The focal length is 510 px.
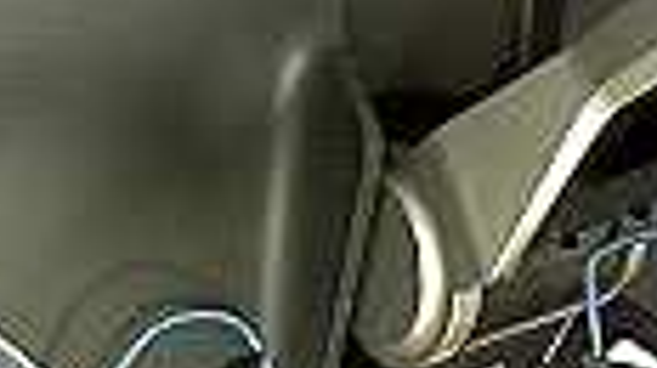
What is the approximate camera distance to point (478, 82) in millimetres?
377

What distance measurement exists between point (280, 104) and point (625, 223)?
0.557 feet

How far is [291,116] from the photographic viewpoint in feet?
0.862

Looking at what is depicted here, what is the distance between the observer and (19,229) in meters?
0.217

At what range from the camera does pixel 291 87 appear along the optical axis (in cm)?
26.1

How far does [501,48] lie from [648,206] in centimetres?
19.4

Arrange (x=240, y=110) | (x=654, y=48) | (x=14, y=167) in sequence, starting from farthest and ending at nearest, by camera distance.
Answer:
1. (x=240, y=110)
2. (x=14, y=167)
3. (x=654, y=48)

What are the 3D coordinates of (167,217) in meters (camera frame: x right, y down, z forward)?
(-0.079, 0.017, 0.249)

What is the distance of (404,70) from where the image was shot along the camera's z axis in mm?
342

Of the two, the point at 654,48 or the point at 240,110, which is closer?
the point at 654,48

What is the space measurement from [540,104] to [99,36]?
18.6cm

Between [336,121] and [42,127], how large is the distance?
0.436 feet

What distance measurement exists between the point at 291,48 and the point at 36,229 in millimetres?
145

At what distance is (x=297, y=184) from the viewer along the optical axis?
0.270 m

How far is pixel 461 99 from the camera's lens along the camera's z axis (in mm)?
374

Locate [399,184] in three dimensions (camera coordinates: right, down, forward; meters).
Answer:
(0.036, 0.000, 0.260)

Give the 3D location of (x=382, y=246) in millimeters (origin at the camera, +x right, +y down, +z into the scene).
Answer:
(29, 33, 271)

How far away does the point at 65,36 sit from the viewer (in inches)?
8.13

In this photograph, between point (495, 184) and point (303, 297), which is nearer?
point (495, 184)

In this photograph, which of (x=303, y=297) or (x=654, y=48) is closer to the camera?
(x=654, y=48)

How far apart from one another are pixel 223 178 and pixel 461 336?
0.471 feet

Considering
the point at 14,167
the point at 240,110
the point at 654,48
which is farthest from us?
the point at 240,110

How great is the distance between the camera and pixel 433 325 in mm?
251
